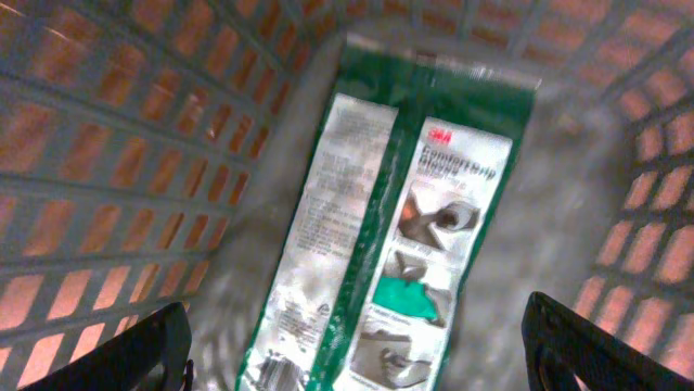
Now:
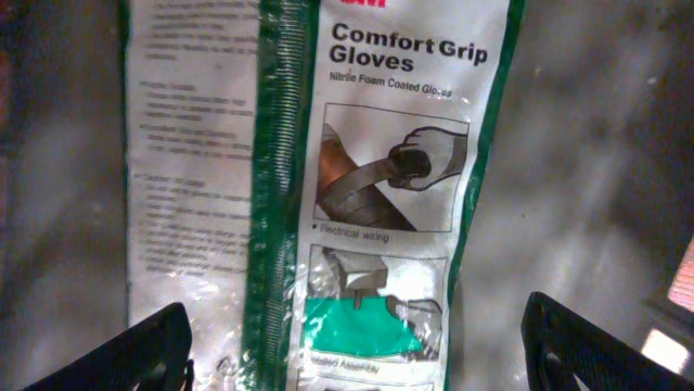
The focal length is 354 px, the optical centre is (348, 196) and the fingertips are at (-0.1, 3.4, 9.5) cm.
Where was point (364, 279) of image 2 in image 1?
[413, 271]
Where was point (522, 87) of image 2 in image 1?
[511, 194]
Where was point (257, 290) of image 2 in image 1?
[353, 269]
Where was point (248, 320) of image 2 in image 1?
[344, 285]
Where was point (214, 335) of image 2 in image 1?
[322, 289]
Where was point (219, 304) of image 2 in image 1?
[330, 273]
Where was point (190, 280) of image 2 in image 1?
[318, 256]
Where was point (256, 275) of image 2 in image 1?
[355, 260]
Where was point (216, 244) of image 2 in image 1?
[338, 239]
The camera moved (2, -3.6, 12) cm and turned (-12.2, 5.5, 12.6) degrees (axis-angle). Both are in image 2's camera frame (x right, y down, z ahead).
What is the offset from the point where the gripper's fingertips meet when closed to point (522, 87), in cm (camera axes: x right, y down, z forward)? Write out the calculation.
Match in image 1: (511, 194)
Lens distortion: small
Corrected for the turn = (511, 194) rotated by (12.2, -5.5, -12.6) degrees = (464, 87)
Parallax in x = 464 - 522 = -58 px
Pixels from centre = 464 - 348 = 116 px
Depth = (focal length * move right - pixels from centre * move ahead) / parallax = (354 * 2 - 116 * 12) / (-58) = (708 - 1392) / (-58) = -684 / (-58) = 11.8 cm
Right of the camera = (x - centre x) * depth / focal length = (522 - 348) * 11.8 / 354 = 5.8 cm
Down from the camera = (y - centre y) * depth / focal length = (87 - 196) * 11.8 / 354 = -3.6 cm
From the fingertips = (right, down, depth) - fingertips = (5.8, -3.6, 11.8) - (-0.1, 3.4, 9.5) = (5.9, -7.0, 2.3) cm
Between the fingers? no
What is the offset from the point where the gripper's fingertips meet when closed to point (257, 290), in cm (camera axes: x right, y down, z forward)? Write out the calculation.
Match in image 1: (353, 269)
Lens distortion: small
Corrected for the turn = (353, 269) rotated by (12.2, -5.5, -12.6) degrees = (327, 194)
Parallax in y = 194 - 290 = -96 px
Pixels from centre = 194 - 196 = -2 px
Depth = (focal length * move down - pixels from centre * move ahead) / parallax = (354 * (-3.6) - (-2) * 12) / (-96) = (-1274.4 - (-24)) / (-96) = -1250.4 / (-96) = 13.0 cm
Right of the camera = (x - centre x) * depth / focal length = (257 - 348) * 13.0 / 354 = -3.3 cm
Down from the camera = (y - centre y) * depth / focal length = (290 - 196) * 13.0 / 354 = 3.5 cm
From the fingertips = (right, down, depth) - fingertips = (-3.3, 3.5, 13.0) - (-0.1, 3.4, 9.5) = (-3.2, 0.1, 3.5) cm
Between the fingers? no
